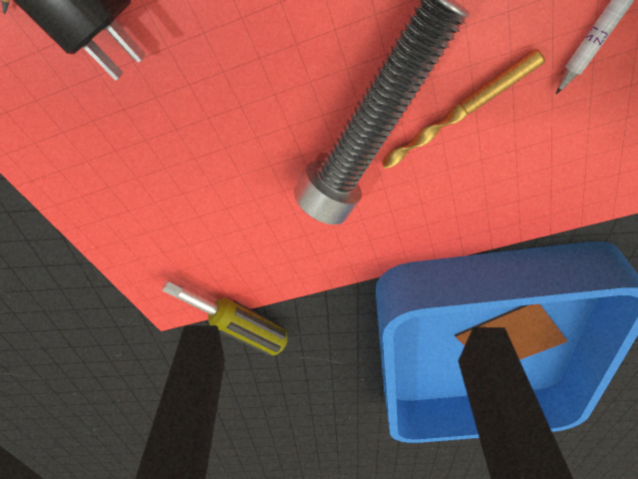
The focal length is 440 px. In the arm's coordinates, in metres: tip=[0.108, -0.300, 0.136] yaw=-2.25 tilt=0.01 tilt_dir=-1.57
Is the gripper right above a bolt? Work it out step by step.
Bolt: at (378, 112)
Spot straight below the gripper: (326, 111)
Gap right in the picture ≈ 0.020 m
Gap up in the picture ≈ 0.011 m
Picture right, in the arm's axes = (cos(yaw), sin(yaw)) = (cos(-2.25), sin(-2.25)) = (-0.628, -0.778)
Picture up, in the arm's axes = (-sin(yaw), cos(yaw)) = (0.778, -0.628)
Move = gap right × picture right + gap up × picture up = 0.020 × (-0.628, -0.778) + 0.011 × (0.778, -0.628) = (-0.004, -0.022) m
Goal = tip + move = (0.108, -0.300) + (-0.004, -0.022) = (0.104, -0.322) m
Distance to move = √((-0.004)² + (-0.022)²) = 0.022 m
Lined up (within 0.02 m)? 0.022 ≥ 0.02, so no
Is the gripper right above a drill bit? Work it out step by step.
Drill bit: at (470, 104)
Spot straight below the gripper: (326, 111)
Gap right in the picture ≈ 0.064 m
Gap up in the picture ≈ 0.008 m
Picture right, in the arm's axes = (cos(yaw), sin(yaw)) = (cos(-2.25), sin(-2.25)) = (-0.628, -0.778)
Picture up, in the arm's axes = (-sin(yaw), cos(yaw)) = (0.778, -0.628)
Move = gap right × picture right + gap up × picture up = 0.064 × (-0.628, -0.778) + 0.008 × (0.778, -0.628) = (-0.034, -0.055) m
Goal = tip + move = (0.108, -0.300) + (-0.034, -0.055) = (0.074, -0.355) m
Distance to move = √((-0.034)² + (-0.055)²) = 0.065 m
Lined up (within 0.02 m)? 0.065 ≥ 0.02, so no
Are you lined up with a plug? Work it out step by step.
Plug: at (82, 26)
Spot straight below the gripper: (326, 111)
Gap right in the picture ≈ -0.086 m
Gap up in the picture ≈ 0.045 m
Picture right, in the arm's axes = (cos(yaw), sin(yaw)) = (cos(-2.25), sin(-2.25)) = (-0.628, -0.778)
Picture up, in the arm's axes = (-sin(yaw), cos(yaw)) = (0.778, -0.628)
Move = gap right × picture right + gap up × picture up = -0.086 × (-0.628, -0.778) + 0.045 × (0.778, -0.628) = (0.089, 0.039) m
Goal = tip + move = (0.108, -0.300) + (0.089, 0.039) = (0.197, -0.261) m
Distance to move = √(0.089² + 0.039²) = 0.097 m
Lined up (within 0.02 m)? 0.097 ≥ 0.02, so no
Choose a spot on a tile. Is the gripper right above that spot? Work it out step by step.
Tile: at (524, 329)
Spot straight below the gripper: (326, 111)
Gap right in the picture ≈ 0.151 m
Gap up in the picture ≈ -0.163 m
Picture right, in the arm's axes = (cos(yaw), sin(yaw)) = (cos(-2.25), sin(-2.25)) = (-0.628, -0.778)
Picture up, in the arm's axes = (-sin(yaw), cos(yaw)) = (0.778, -0.628)
Move = gap right × picture right + gap up × picture up = 0.151 × (-0.628, -0.778) + (-0.163) × (0.778, -0.628) = (-0.222, -0.015) m
Goal = tip + move = (0.108, -0.300) + (-0.222, -0.015) = (-0.114, -0.315) m
Distance to move = √((-0.222)² + (-0.015)²) = 0.223 m
Lined up (within 0.02 m)? 0.223 ≥ 0.02, so no
